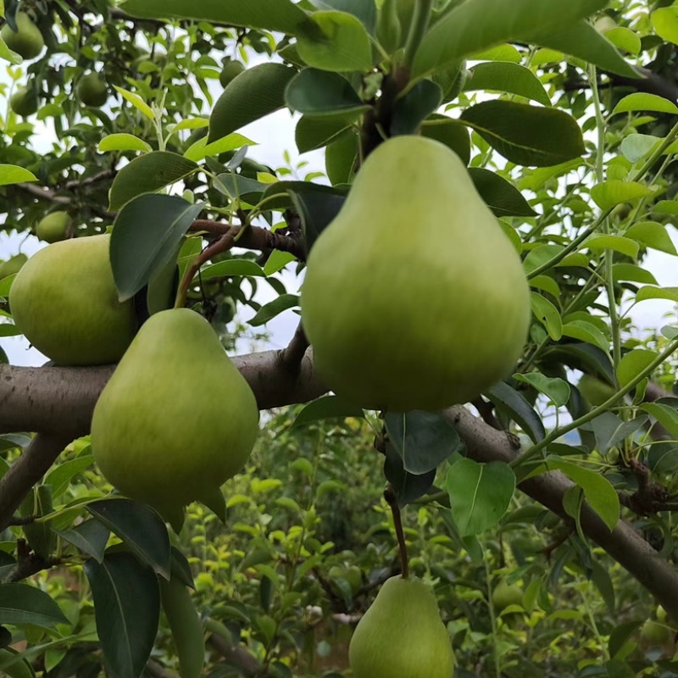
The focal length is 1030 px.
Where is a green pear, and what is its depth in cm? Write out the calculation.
Location: (415, 286)
Edge pixels: (413, 136), (415, 408)
Apparent size = sqrt((415 - 413)^2 + (408 - 136)^2) = 272 px
True size ≈ 10.2 cm
Depth = focal length * true size / apparent size = 1030 * 10.2 / 272 = 38.6 cm
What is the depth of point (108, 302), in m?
0.55
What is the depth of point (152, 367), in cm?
46.1
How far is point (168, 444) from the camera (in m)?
0.44
